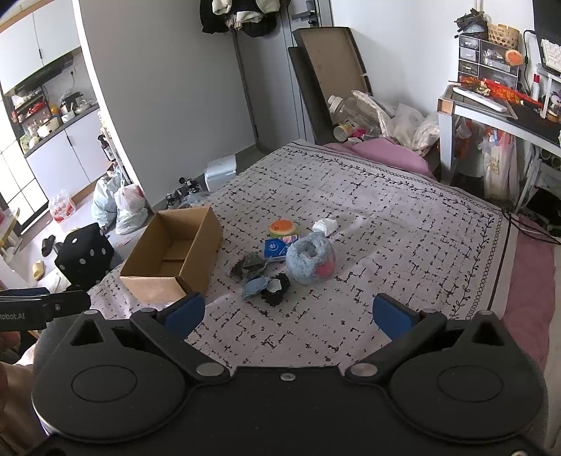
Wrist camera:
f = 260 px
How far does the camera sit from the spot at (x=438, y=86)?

Somewhere near 80.6cm.

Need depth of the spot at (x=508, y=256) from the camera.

Roughly 40.5cm.

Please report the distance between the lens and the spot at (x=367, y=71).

99.8cm or so.

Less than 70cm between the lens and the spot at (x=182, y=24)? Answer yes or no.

No.

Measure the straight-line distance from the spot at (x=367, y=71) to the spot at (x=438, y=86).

Just about 34.3cm.

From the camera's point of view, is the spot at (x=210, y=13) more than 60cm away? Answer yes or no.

Yes.

